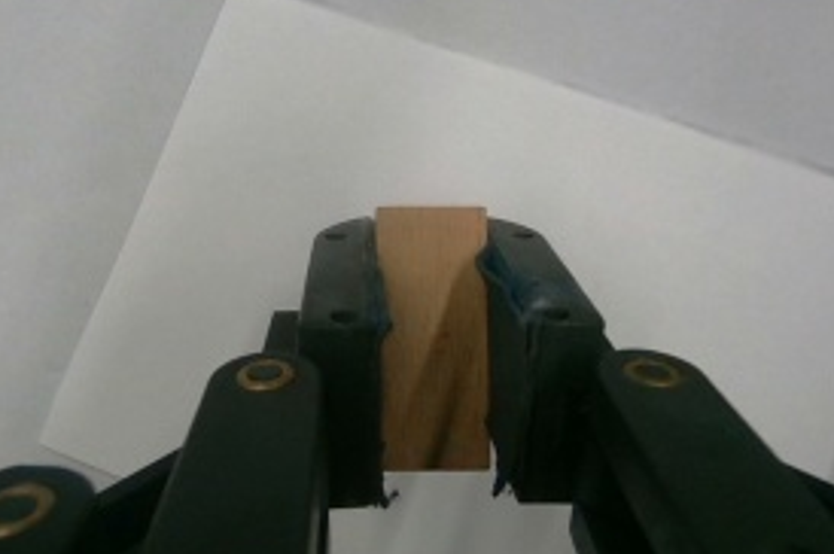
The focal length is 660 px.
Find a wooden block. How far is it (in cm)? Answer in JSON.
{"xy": [430, 238], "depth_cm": 9.9}
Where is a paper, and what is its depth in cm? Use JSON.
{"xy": [728, 251], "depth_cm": 13.2}
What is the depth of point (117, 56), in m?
0.140
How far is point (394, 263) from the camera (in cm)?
9.9
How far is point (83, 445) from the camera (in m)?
0.131
